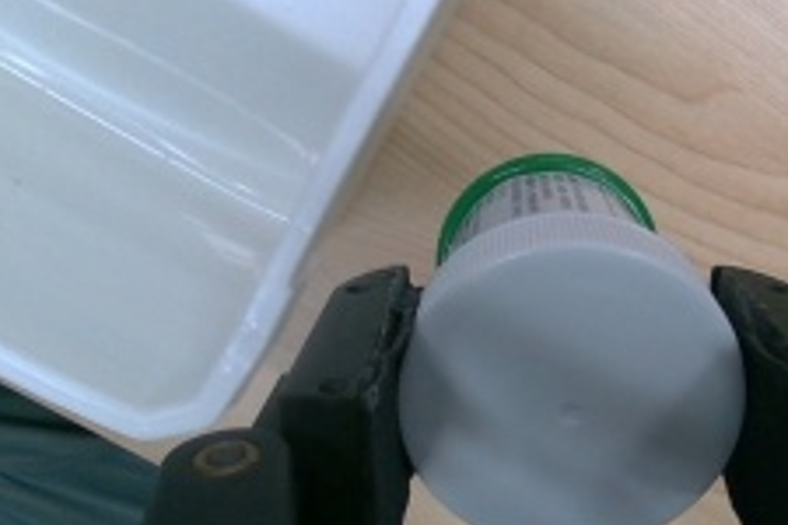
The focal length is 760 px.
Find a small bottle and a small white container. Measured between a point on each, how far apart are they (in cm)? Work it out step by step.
Small bottle: at (569, 397), depth ≈ 8.6 cm
Small white container: at (85, 61), depth ≈ 26.9 cm
Difference across the image ≈ 18.0 cm
Depth difference = 26.9 - 8.6 = 18.3 cm
Distance = sqrt(difference across the image^2 + depth difference^2) = sqrt(18.0^2 + 18.3^2) = 25.7 cm
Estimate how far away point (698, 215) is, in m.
0.278
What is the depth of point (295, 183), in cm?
28.0
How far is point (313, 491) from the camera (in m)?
0.074
